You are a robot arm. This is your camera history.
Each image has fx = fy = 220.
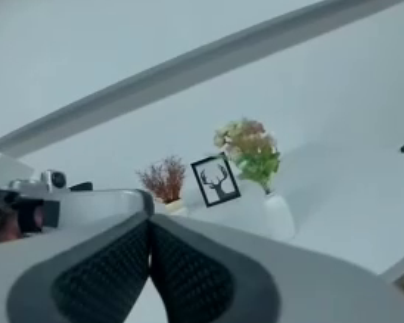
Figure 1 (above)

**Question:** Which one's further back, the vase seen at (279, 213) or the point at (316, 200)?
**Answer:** The point at (316, 200)

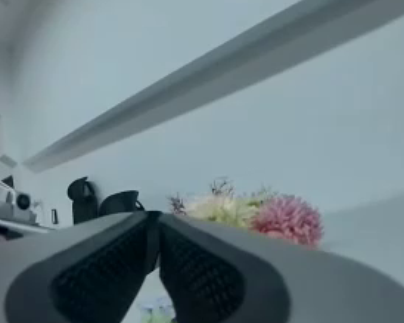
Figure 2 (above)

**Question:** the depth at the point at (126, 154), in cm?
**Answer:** About 132.2 centimeters

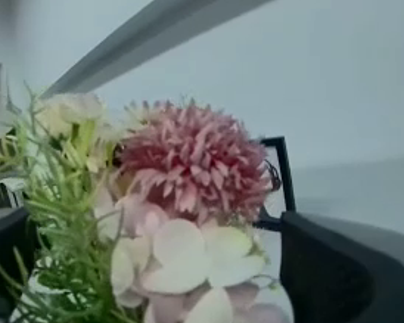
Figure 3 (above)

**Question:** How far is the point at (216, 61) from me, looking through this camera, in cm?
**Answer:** About 79.1 centimeters

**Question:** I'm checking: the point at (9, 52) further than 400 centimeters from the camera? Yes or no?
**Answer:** No

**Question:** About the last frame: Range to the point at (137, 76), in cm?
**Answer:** About 104.1 centimeters

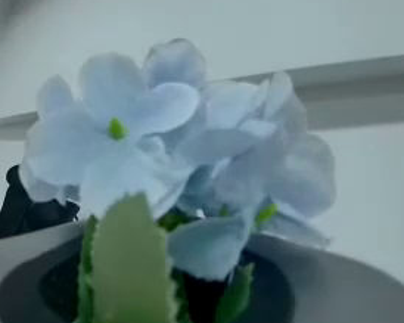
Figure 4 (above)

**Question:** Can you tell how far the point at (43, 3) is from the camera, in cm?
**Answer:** About 128.1 centimeters

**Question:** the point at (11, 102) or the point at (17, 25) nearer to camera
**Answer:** The point at (11, 102)

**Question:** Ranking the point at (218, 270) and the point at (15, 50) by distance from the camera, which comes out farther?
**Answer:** The point at (15, 50)

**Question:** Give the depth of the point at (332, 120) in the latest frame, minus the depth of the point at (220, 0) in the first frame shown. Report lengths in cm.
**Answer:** -33.1 centimeters

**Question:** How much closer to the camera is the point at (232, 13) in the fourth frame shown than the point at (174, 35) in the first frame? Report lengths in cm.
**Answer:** 36.1 centimeters

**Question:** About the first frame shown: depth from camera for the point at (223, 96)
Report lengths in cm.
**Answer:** About 125.3 centimeters

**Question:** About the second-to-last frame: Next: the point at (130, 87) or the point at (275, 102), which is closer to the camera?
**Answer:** The point at (275, 102)

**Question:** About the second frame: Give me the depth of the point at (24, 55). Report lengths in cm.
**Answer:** About 174.1 centimeters

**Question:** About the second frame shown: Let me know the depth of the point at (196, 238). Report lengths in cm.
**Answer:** About 9.3 centimeters

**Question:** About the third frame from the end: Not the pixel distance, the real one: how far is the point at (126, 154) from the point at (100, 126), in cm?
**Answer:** About 30.5 centimeters

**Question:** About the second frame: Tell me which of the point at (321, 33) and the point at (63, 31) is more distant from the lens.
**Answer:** The point at (63, 31)

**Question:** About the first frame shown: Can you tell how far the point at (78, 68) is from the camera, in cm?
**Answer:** About 106.4 centimeters

